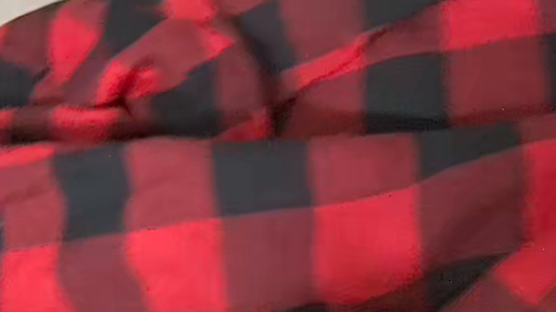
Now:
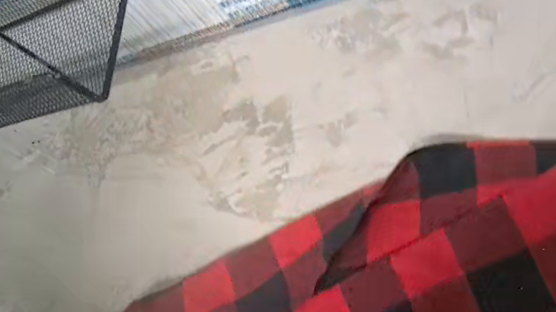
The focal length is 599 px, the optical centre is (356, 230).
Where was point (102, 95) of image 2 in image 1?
out of view
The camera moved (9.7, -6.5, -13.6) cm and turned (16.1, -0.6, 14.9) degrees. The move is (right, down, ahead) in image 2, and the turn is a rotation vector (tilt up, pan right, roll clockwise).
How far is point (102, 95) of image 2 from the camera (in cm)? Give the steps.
Same point in image 1: out of view, so can't triangulate
Depth by eye: about 46.8 cm
